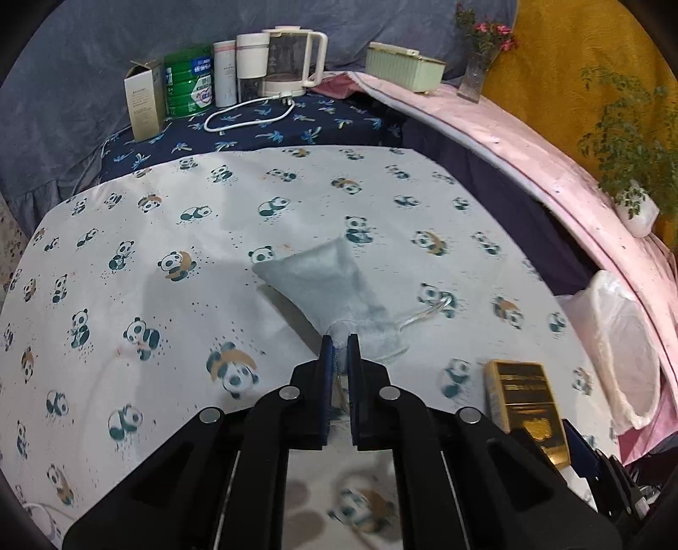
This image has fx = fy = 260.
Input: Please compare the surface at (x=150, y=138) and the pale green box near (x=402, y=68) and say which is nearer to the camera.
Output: Going with the surface at (x=150, y=138).
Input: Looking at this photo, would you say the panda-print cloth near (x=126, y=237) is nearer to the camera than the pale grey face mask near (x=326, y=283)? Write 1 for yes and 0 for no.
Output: 0
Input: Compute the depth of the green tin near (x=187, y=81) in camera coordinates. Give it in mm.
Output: 414 mm from the camera.
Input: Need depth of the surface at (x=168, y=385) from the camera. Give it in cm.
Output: Depth: 12.8 cm.
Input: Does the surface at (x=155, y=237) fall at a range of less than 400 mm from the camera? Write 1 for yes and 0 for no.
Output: 1
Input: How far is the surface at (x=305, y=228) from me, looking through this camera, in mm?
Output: Around 231 mm.
